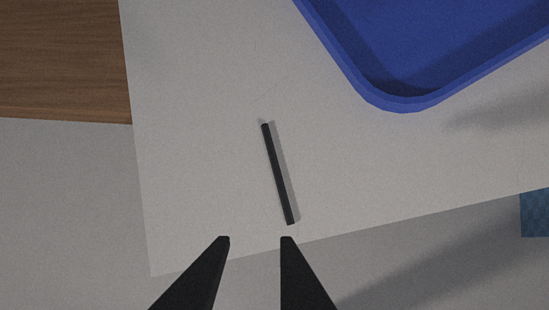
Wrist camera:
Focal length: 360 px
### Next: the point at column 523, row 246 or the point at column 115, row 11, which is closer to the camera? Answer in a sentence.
The point at column 115, row 11 is closer to the camera.

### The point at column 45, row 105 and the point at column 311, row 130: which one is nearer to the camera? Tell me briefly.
The point at column 311, row 130.

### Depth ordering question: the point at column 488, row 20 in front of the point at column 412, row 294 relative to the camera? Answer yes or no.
Yes.

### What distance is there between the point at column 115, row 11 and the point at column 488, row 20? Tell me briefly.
12.3 inches or so.

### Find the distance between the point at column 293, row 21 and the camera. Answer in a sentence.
I'd estimate 11.8 inches.

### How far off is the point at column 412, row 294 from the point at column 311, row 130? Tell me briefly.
Best guess: 38.2 inches.

